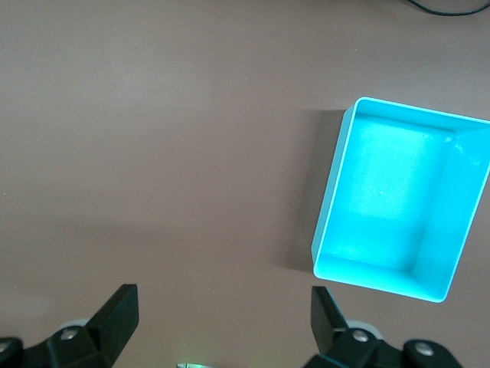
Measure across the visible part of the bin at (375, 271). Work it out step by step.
Physical span ≈ 31.6 cm
Edge pixels: (383, 291), (421, 108)
Span in the image = √((421 − 383)² + (291 − 108)²) = 187 px
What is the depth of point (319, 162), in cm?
59.9
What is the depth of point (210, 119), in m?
0.598
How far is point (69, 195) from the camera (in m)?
0.642
